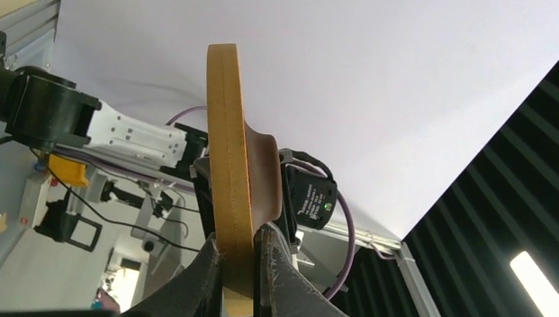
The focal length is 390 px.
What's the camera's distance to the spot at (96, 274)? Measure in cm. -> 279.3
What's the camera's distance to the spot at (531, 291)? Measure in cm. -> 205.6
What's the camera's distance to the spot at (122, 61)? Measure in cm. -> 73.6
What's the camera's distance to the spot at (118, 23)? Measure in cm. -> 69.9
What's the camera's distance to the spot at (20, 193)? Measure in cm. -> 78.5
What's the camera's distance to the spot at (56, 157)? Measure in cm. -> 86.0
